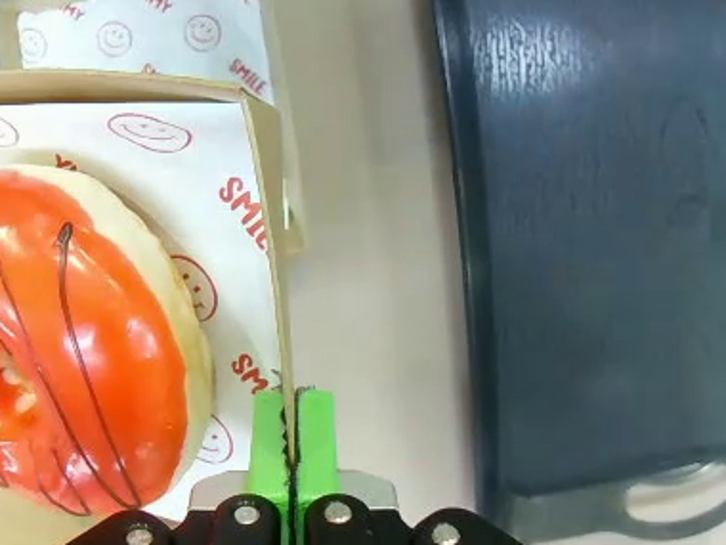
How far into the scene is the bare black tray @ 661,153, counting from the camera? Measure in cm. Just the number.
33.7
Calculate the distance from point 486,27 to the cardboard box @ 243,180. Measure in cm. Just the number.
22.2
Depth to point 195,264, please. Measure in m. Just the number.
0.140
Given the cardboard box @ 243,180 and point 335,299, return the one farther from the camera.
point 335,299
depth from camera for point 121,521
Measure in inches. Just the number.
3.9
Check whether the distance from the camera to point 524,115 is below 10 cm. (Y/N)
N
